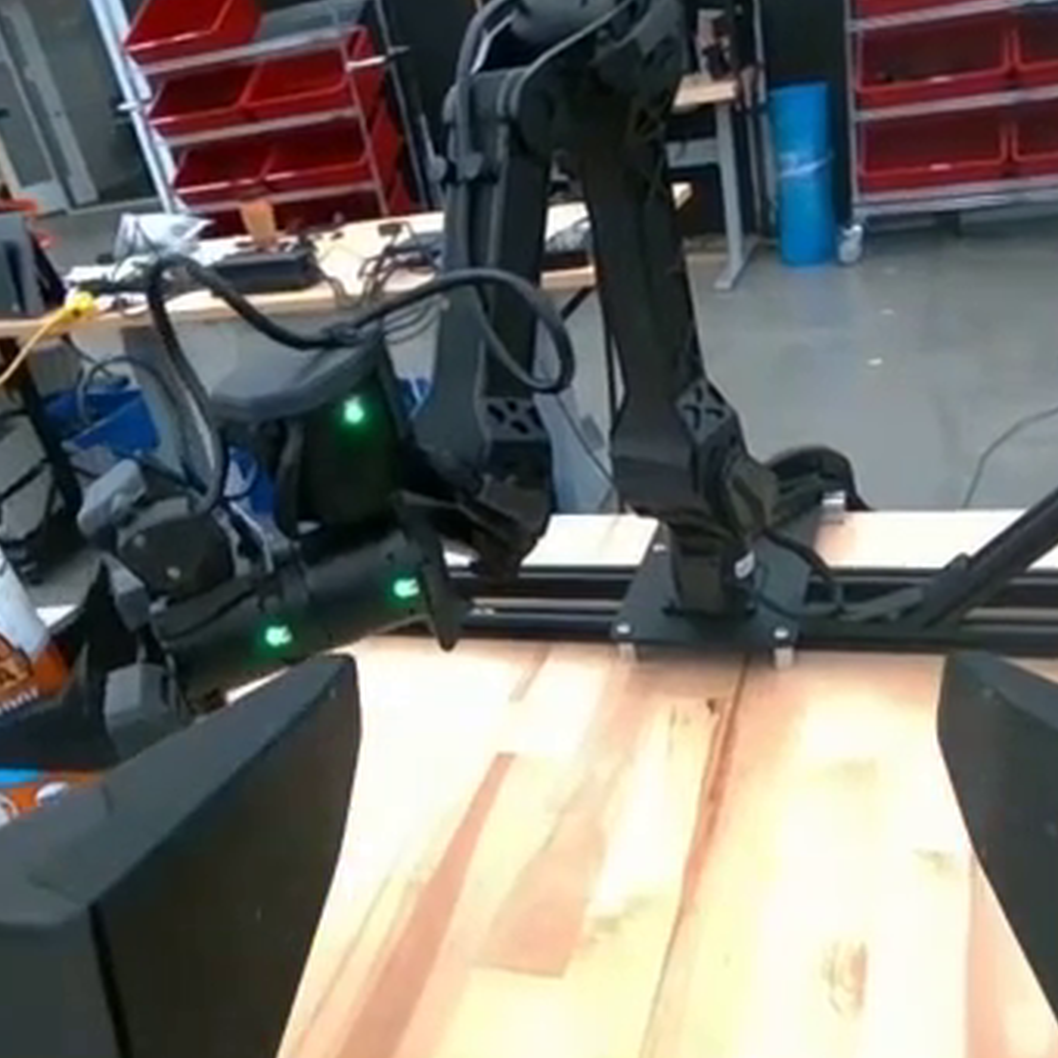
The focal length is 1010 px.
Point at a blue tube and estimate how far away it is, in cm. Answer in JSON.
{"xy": [795, 100], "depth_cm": 431.8}
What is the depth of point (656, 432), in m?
0.610
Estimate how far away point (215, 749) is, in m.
0.080
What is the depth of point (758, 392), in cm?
340.1
